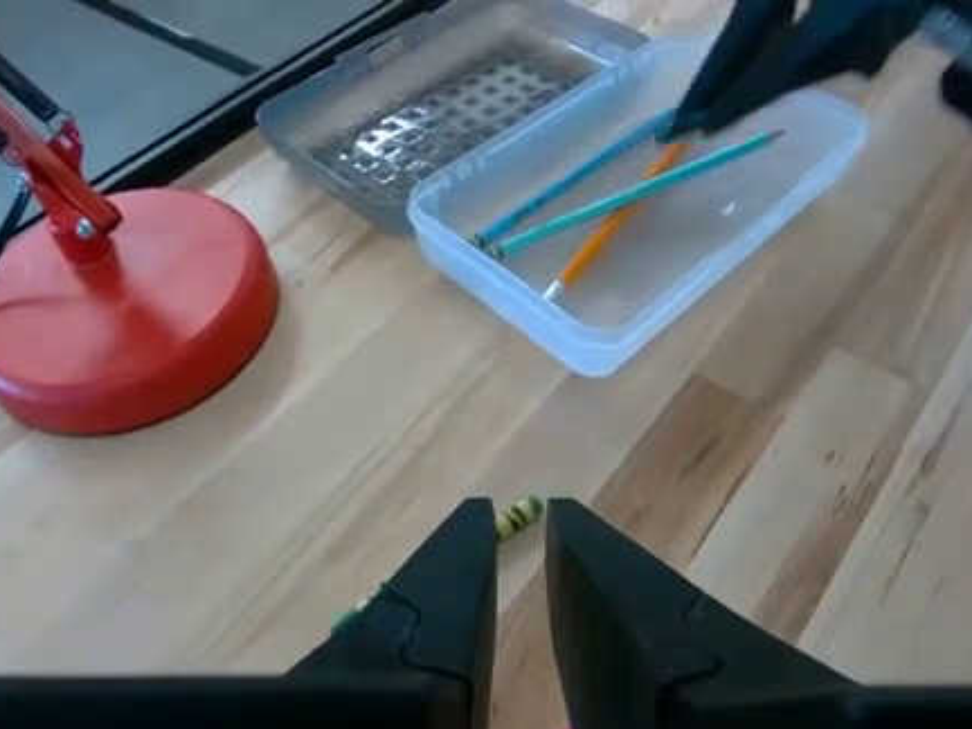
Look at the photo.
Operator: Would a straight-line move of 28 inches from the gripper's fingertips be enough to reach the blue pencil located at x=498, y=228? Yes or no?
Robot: yes
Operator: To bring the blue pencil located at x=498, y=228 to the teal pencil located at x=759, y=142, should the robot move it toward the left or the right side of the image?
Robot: right
